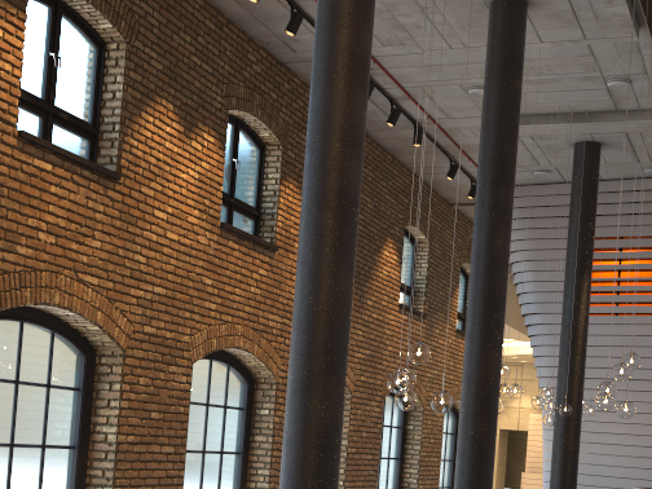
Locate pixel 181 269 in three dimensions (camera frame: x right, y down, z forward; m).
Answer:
(-1.54, 0.27, 12.20)

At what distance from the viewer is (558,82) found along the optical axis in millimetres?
14699

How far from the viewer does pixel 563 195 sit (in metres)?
19.8

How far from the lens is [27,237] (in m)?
9.66

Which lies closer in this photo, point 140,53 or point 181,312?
point 140,53

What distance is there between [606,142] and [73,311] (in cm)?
922

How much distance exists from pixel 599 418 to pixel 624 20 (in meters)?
8.76

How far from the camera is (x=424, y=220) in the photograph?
2052 cm

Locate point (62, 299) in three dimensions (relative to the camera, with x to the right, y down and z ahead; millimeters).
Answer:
(-2344, 483, 10087)

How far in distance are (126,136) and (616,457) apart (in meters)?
11.2

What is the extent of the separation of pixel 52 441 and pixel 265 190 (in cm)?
515

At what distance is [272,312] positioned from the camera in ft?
47.2

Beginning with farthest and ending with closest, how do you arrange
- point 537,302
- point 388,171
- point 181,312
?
point 537,302 → point 388,171 → point 181,312

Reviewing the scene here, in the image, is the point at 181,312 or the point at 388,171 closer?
the point at 181,312

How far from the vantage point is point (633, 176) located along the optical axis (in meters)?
19.1

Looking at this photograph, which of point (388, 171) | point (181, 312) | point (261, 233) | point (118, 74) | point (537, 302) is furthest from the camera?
point (537, 302)

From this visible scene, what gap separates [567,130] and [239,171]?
4.49 meters

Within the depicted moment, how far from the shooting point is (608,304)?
20637 mm

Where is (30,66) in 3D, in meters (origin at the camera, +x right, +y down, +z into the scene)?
(-2.60, -1.55, 10.19)

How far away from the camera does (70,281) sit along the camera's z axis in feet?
33.5

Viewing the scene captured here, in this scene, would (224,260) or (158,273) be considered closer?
(158,273)

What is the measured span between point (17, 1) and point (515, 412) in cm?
3304

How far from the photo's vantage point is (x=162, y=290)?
463 inches
